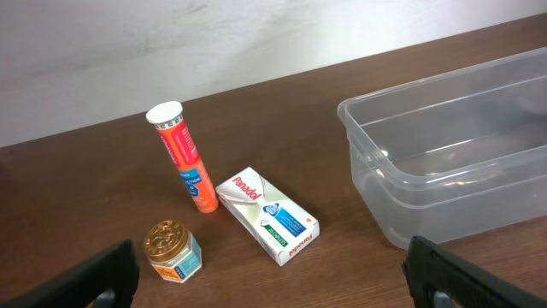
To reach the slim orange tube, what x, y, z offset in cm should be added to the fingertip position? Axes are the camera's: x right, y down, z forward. (-10.0, -7.0, 16.0)
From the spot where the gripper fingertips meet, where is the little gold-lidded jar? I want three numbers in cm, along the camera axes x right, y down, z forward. (-8.8, 4.7, 14.6)
